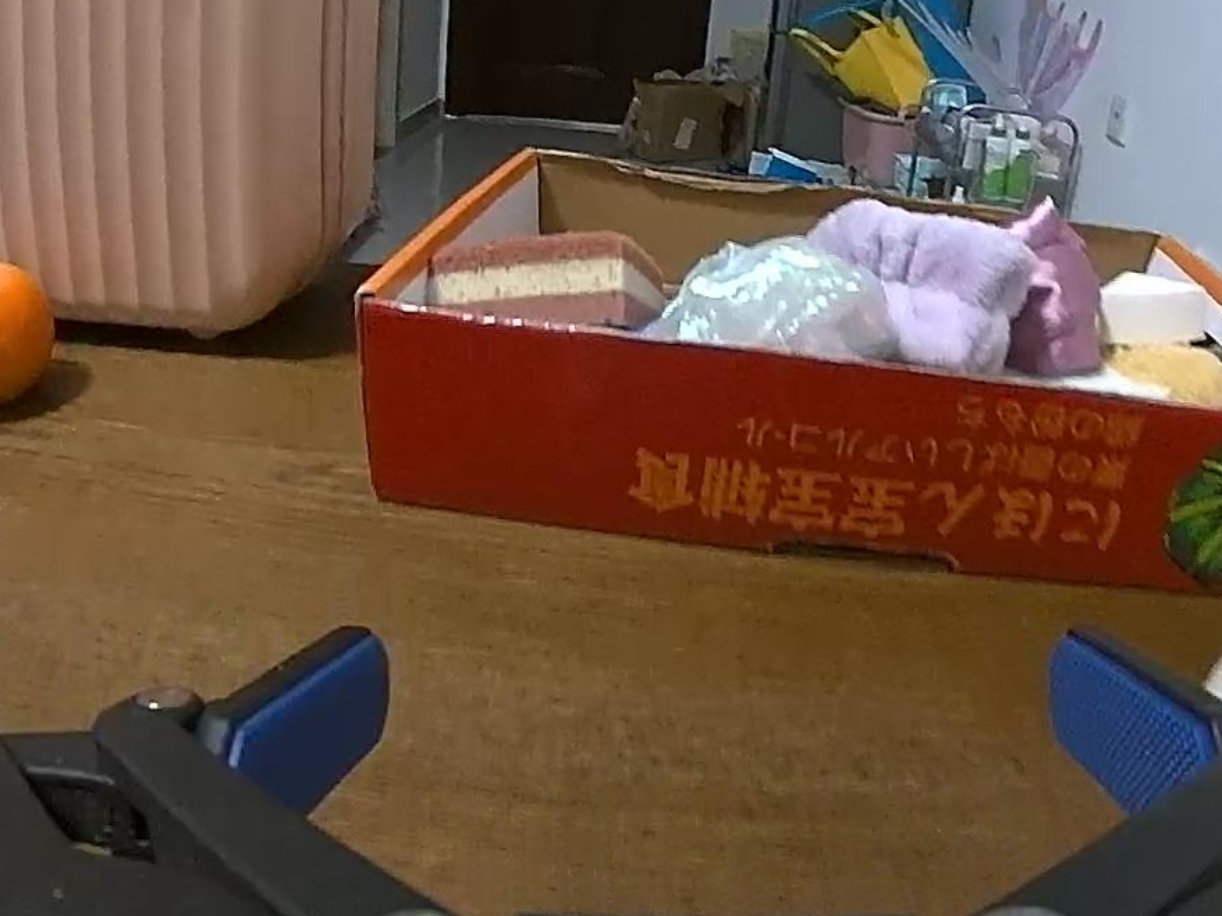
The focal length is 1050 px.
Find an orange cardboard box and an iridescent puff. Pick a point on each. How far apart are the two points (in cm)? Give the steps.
Orange cardboard box: at (870, 480), depth: about 31.0 cm
Iridescent puff: at (778, 311), depth: about 30.6 cm
Gap across the image: about 5.8 cm
Depth gap = 31.0 - 30.6 = 0.4 cm
Distance = sqrt(gap across the image^2 + depth gap^2) = sqrt(5.8^2 + 0.4^2) = 5.8 cm
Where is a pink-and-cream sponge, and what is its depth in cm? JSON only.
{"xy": [546, 281], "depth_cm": 34.5}
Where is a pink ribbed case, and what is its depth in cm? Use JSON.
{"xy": [73, 60], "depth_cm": 35.1}
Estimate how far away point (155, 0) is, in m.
0.345
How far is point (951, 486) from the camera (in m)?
0.310
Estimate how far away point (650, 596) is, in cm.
29.8
